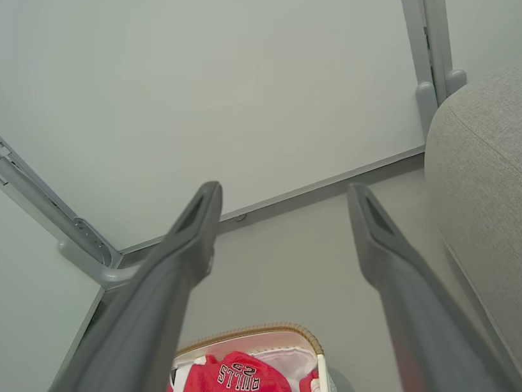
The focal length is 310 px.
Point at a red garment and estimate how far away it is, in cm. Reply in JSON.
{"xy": [240, 376], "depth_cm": 45.8}
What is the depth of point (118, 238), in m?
1.00
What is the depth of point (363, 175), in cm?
92.5
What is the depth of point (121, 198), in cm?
90.8
